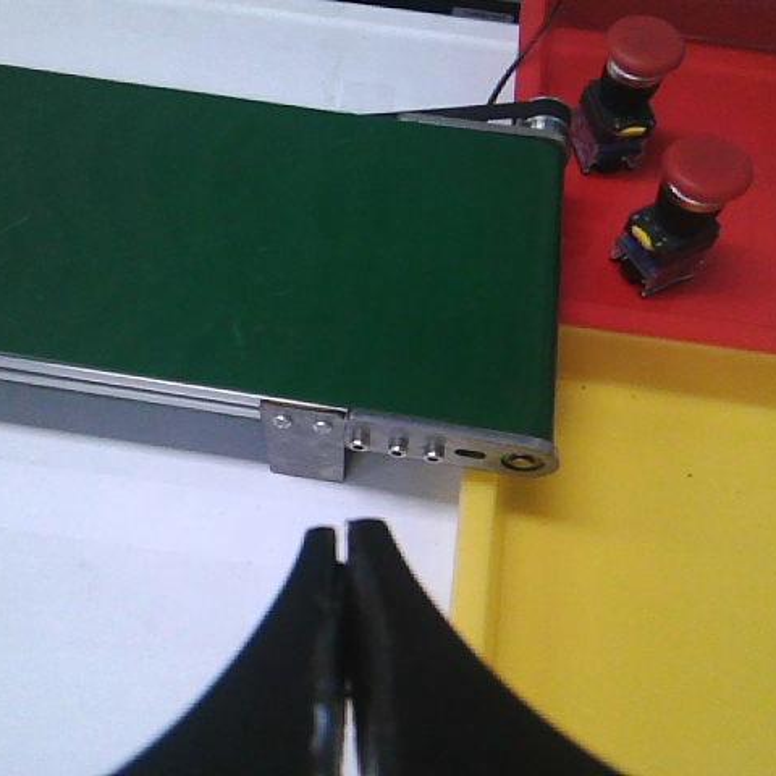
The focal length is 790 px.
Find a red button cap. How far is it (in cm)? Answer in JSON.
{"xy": [708, 168], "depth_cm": 34.5}
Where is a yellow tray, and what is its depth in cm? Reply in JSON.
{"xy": [662, 590], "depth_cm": 33.6}
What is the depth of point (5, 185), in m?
0.35
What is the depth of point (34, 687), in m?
0.32
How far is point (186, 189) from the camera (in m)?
0.35
